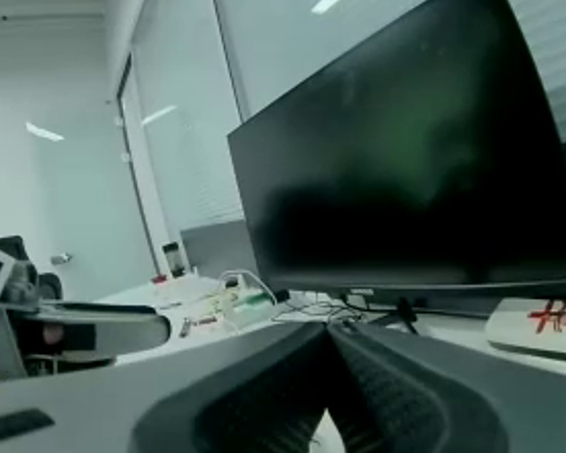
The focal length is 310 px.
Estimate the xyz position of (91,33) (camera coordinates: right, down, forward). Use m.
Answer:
(-2.128, -1.946, 2.682)

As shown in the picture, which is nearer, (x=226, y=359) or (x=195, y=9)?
(x=226, y=359)

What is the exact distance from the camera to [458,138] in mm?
299

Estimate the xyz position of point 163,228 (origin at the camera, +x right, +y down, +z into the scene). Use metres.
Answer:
(-0.822, 0.028, 2.106)

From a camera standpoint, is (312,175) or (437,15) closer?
(437,15)

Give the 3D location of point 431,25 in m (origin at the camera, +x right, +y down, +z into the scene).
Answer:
(0.168, -0.227, 0.280)

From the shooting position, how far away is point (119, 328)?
212 millimetres

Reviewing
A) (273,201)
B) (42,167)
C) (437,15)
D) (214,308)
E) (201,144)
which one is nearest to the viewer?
(437,15)

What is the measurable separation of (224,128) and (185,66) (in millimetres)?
438

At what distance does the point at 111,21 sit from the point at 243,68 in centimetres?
254.8

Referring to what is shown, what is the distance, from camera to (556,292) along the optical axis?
0.840 feet

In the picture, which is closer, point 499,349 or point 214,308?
point 499,349

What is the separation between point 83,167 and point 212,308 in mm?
2445

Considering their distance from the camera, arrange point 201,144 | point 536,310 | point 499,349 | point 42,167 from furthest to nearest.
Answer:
1. point 42,167
2. point 201,144
3. point 499,349
4. point 536,310

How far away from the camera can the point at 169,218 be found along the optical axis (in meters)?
1.926

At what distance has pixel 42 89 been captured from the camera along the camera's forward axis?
2.493 metres

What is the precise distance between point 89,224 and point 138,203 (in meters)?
0.483

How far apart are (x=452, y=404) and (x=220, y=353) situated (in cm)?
6.1

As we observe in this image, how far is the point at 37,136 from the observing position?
2484 millimetres

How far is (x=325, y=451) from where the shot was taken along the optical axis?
1.071 feet

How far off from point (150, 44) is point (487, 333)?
6.554 ft

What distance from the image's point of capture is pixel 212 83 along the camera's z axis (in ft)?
3.401

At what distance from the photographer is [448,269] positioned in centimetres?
35.4
